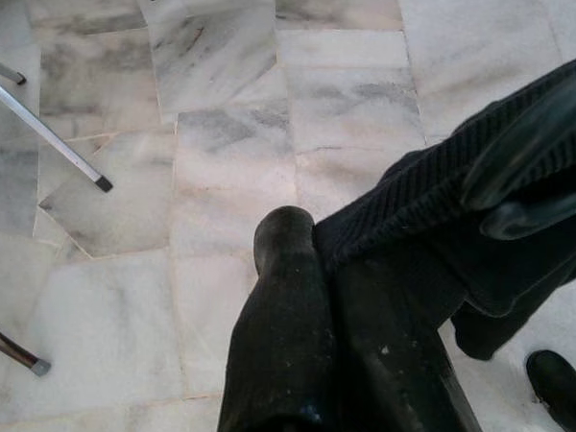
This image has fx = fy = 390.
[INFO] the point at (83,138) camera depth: 37.2 inches
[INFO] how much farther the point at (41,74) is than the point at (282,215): 37.6 inches
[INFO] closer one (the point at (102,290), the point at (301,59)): the point at (102,290)
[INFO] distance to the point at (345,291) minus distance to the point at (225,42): -36.8 inches
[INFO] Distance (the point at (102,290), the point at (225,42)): 26.4 inches
